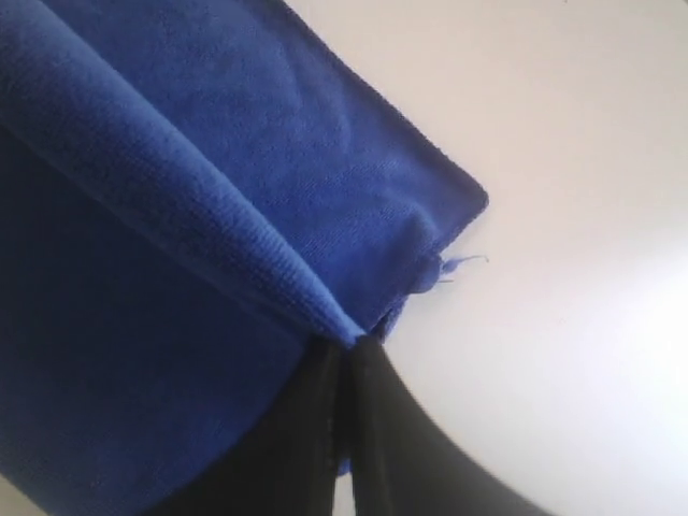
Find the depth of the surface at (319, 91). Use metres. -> 0.234
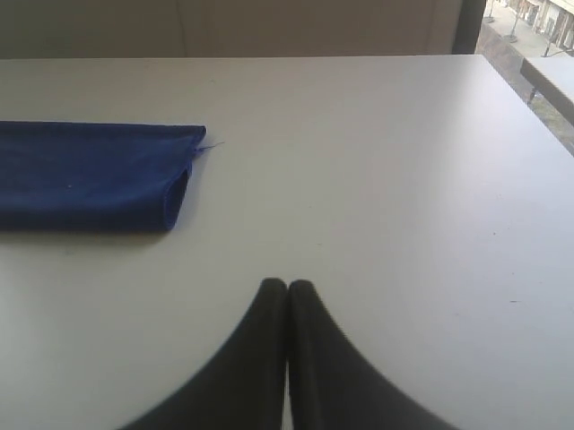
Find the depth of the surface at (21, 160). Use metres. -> 0.441
